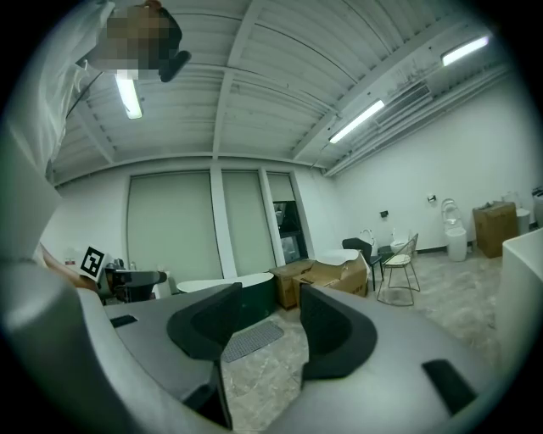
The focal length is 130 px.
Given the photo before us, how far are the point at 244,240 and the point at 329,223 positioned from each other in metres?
2.063

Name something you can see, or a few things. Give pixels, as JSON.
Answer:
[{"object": "mat", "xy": [253, 340]}, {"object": "wire chair", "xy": [397, 269]}]

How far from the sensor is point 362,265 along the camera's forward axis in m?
1.317

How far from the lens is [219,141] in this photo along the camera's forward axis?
1755 mm

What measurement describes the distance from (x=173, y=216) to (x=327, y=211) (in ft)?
10.635

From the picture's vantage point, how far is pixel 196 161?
77.32 inches

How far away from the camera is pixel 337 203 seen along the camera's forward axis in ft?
10.999

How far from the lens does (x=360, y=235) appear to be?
2749mm

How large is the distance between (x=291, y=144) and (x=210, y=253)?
2.607 meters

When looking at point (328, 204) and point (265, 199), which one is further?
point (328, 204)

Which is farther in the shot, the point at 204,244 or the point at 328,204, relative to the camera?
the point at 328,204

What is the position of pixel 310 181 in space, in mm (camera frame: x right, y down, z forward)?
(906, -972, 3075)

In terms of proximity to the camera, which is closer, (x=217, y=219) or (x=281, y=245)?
(x=217, y=219)

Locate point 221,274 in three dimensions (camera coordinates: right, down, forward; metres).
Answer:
(-0.864, 0.878, 1.925)

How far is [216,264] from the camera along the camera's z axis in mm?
1938

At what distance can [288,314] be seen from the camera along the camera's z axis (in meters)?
1.457

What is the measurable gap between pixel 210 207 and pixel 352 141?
339.6 centimetres

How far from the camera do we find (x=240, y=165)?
235.6 centimetres
